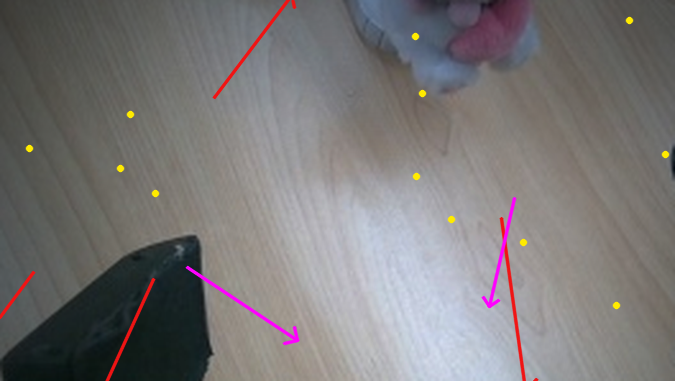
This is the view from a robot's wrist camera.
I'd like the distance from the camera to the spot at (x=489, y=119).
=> About 0.281 m.
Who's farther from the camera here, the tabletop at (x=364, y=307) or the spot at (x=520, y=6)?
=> The tabletop at (x=364, y=307) lies farther out.
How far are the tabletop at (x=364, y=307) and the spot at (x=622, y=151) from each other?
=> I get 0.161 m.
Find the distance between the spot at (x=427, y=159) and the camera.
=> 0.273 m.
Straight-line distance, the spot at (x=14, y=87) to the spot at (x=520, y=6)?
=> Estimated: 0.219 m.
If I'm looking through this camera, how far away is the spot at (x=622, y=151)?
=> Around 0.283 m.
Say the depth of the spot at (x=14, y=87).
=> Somewhere near 0.264 m.
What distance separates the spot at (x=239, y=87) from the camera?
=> The camera is 0.273 m from the spot at (x=239, y=87).
